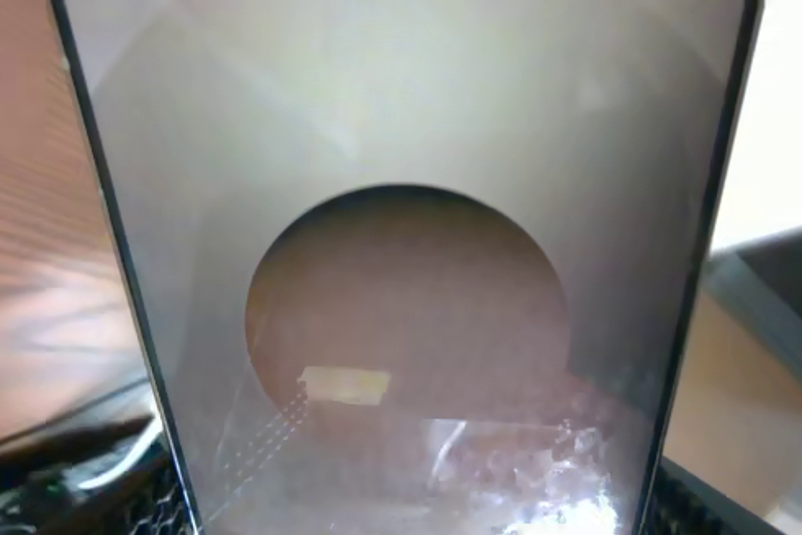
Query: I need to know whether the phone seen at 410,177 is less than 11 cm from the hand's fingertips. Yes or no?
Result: yes
